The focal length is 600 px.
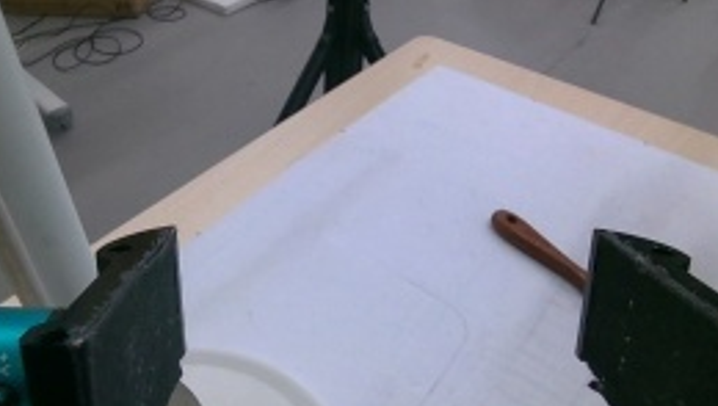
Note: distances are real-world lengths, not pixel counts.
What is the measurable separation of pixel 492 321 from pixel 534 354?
38mm

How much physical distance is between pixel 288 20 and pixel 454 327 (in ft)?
6.722

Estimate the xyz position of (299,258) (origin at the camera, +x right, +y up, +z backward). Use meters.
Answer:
(-0.049, -0.045, -0.483)

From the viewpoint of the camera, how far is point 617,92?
205.5cm

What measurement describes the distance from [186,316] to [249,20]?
6.694 ft

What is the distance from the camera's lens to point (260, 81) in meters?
1.952

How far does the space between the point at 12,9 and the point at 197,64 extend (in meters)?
0.829

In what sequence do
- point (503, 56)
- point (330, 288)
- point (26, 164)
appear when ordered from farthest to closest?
point (503, 56) → point (330, 288) → point (26, 164)

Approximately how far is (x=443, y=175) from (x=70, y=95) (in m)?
1.592

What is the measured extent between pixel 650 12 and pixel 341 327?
2.626 m

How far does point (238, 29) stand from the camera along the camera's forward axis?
223.6cm

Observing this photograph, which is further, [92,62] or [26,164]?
[92,62]

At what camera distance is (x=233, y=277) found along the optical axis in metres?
0.461

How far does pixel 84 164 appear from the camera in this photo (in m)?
1.562

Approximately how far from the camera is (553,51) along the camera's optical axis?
225.5 centimetres

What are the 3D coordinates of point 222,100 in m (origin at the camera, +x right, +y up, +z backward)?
(-0.424, 0.314, -1.849)

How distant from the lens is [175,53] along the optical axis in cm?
205.7

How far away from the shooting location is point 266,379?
0.383 meters

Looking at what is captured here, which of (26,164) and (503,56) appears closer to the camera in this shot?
(26,164)

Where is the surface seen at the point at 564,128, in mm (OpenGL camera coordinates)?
(220, 79, -664)

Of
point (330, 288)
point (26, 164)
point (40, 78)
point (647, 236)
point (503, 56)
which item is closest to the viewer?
point (26, 164)

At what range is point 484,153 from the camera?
616mm

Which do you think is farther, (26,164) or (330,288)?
(330,288)
